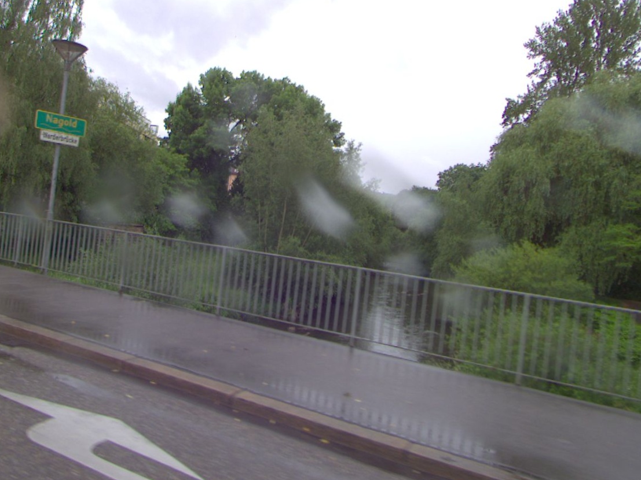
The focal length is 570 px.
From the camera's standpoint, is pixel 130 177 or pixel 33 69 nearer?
pixel 33 69

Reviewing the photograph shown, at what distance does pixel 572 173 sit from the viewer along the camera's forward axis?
4746 centimetres

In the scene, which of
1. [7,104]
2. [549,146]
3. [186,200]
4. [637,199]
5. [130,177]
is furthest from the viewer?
[186,200]

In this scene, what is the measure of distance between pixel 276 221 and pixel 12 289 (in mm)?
37775

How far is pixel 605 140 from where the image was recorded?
5132cm

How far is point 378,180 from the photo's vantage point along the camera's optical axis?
133 feet

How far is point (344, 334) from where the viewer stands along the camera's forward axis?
25.4 feet

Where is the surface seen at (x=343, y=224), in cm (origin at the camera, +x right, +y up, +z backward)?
(149, 105, -4065)

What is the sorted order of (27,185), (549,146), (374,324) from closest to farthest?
(374,324), (27,185), (549,146)

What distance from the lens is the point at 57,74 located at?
29137 mm

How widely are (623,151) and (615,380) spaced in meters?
37.4

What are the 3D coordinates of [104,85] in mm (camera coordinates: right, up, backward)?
(-16542, 11382, -41963)

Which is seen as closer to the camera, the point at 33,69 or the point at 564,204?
the point at 33,69

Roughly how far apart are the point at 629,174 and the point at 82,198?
39561mm

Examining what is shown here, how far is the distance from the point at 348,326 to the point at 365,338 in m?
0.28

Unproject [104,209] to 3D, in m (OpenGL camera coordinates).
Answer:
(-16.62, 2.26, -42.29)

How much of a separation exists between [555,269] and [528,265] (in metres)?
1.15

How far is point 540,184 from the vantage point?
47.0 m

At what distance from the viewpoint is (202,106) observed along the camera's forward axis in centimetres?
7058

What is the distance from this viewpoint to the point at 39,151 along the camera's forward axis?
1142 inches

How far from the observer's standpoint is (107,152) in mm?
39957

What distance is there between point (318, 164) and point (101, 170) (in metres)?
16.5

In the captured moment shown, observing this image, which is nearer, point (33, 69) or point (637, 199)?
point (33, 69)
